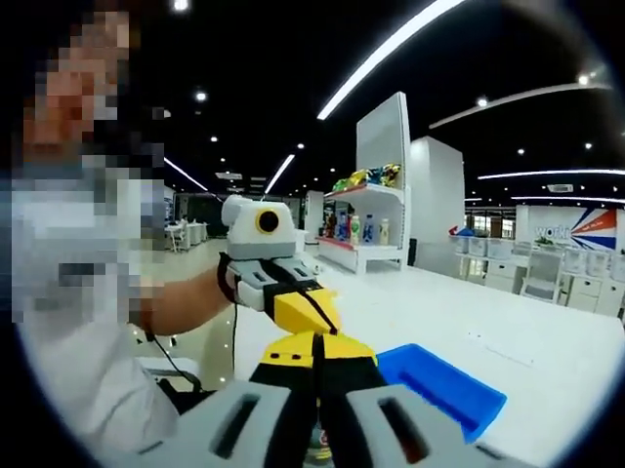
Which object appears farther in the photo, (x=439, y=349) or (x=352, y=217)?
(x=352, y=217)

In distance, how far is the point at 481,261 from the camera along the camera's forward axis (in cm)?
208.2

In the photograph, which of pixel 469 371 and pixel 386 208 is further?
pixel 386 208

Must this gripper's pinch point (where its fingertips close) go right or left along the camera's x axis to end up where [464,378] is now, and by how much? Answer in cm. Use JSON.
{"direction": "right", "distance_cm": 20.3}

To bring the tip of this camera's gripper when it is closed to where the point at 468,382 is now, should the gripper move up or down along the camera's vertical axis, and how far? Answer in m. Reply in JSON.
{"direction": "down", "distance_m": 0.168}

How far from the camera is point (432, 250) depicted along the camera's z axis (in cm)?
254.7

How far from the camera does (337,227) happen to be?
1.504 metres

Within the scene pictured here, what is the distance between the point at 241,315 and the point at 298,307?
1.678 ft

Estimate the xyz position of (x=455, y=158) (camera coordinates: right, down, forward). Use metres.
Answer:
(2.346, -1.356, 2.937)

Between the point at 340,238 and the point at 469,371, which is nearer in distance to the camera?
the point at 469,371

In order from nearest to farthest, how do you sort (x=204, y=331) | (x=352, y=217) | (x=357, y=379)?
(x=357, y=379) < (x=352, y=217) < (x=204, y=331)

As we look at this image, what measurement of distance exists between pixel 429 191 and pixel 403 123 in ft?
5.786

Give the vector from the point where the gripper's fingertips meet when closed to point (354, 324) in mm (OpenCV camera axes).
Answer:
(77, 207, 430)

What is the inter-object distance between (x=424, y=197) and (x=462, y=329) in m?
2.681

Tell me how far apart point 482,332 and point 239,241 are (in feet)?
2.156

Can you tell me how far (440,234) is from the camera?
2752mm

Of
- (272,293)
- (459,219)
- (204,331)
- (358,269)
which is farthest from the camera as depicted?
(459,219)

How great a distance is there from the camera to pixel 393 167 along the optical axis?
128.6 centimetres

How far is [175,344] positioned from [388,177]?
87.26 inches

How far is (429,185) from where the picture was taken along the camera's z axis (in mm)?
2686

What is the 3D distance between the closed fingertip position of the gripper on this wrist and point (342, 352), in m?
0.042

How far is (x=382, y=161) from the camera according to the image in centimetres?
148.2

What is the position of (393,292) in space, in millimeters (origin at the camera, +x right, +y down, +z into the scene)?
(308, 256, 853)

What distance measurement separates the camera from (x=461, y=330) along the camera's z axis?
1.513 ft

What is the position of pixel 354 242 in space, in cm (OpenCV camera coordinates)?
(19.3, 4.8, 125.4)

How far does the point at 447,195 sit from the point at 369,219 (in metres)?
2.142

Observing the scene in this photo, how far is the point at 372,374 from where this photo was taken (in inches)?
2.58
